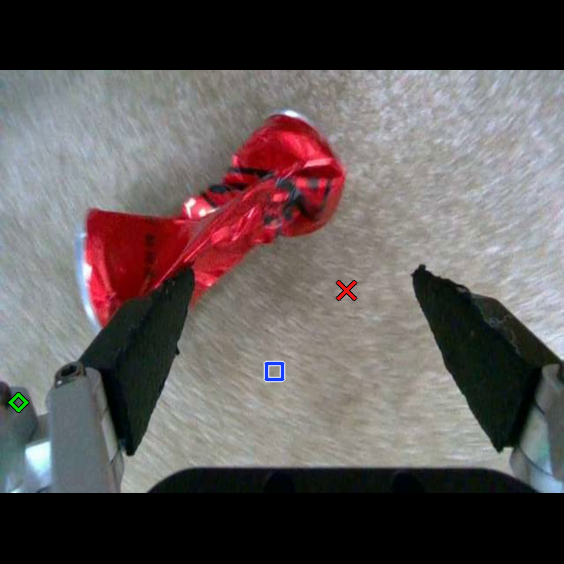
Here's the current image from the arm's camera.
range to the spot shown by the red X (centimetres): 18.0
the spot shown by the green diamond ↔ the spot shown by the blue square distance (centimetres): 12.2
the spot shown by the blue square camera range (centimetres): 17.5
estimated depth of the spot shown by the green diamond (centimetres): 7.1
